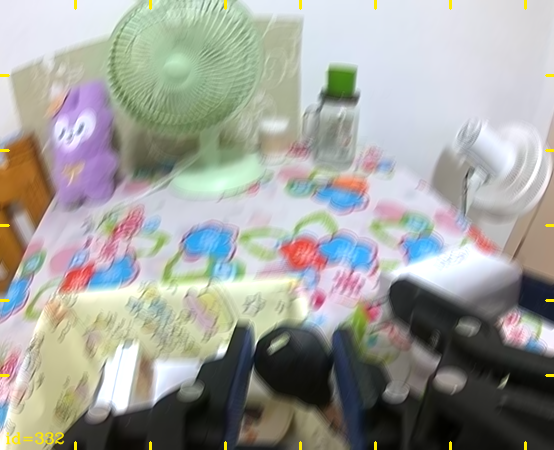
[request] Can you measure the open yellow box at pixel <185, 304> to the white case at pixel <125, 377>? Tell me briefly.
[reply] That's roughly 7.5 centimeters.
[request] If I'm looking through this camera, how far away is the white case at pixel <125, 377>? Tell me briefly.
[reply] About 18.7 centimeters.
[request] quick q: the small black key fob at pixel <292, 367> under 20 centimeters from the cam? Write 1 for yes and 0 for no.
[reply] 1
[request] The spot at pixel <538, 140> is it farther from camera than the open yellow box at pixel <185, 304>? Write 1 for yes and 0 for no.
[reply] 1
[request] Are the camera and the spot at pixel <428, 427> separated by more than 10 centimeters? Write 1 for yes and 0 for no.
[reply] 0
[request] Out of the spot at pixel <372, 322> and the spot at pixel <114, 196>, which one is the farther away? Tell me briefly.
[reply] The spot at pixel <114, 196> lies farther out.
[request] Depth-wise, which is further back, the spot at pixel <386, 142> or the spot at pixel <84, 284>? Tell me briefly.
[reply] The spot at pixel <386, 142> is the more distant one.
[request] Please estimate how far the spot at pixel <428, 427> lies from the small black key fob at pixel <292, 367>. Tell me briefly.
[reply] Straight line: 6.7 centimeters.
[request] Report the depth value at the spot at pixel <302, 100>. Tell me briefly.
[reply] That's 63.5 centimeters.
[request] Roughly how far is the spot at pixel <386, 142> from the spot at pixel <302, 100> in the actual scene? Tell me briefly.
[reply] Around 26.2 centimeters, point to point.
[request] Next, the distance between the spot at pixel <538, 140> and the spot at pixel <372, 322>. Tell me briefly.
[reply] Just about 72.3 centimeters.
